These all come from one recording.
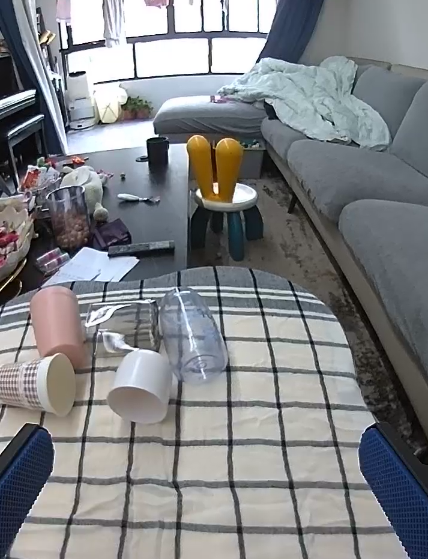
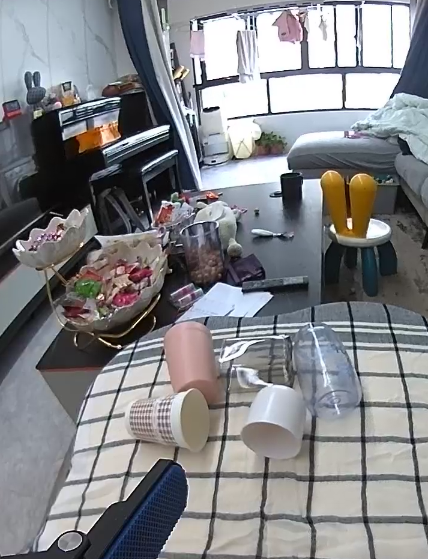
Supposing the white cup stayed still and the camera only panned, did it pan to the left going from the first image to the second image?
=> yes
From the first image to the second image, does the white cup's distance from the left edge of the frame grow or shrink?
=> grow
